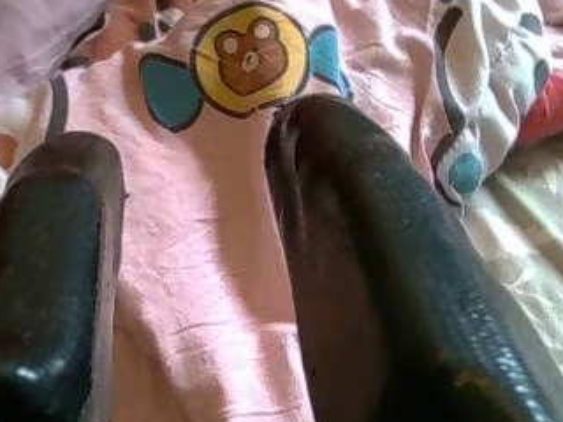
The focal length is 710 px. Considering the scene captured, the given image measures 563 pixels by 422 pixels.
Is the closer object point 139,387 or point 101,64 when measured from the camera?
point 139,387

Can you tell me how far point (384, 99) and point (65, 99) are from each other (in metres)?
0.191

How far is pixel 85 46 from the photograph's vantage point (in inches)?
19.55

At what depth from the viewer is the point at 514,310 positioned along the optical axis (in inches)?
3.20

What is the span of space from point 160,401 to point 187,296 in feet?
0.177

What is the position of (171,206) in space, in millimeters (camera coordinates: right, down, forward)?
(-61, -2, 381)

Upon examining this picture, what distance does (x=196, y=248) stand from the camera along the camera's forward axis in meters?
0.373

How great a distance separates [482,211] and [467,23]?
0.118 m

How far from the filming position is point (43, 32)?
48.9 cm

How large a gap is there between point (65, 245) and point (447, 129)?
15.36 inches

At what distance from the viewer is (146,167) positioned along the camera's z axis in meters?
0.391

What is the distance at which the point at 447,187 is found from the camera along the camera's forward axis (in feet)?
1.455

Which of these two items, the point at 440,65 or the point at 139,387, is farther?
the point at 440,65

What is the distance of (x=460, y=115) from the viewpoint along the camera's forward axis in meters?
0.440

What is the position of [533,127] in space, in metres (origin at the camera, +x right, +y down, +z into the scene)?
(0.161, -0.053, 0.483)

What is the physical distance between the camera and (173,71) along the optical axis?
0.423 metres

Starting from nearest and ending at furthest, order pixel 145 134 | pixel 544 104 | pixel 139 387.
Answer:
1. pixel 139 387
2. pixel 145 134
3. pixel 544 104

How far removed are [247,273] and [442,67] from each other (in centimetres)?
18.2

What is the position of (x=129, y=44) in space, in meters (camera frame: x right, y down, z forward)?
(-0.101, -0.109, 0.457)

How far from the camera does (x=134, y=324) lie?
0.339 meters

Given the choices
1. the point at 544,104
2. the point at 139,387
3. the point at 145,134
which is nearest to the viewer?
the point at 139,387

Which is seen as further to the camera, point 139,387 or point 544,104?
point 544,104

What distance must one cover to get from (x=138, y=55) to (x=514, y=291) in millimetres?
270
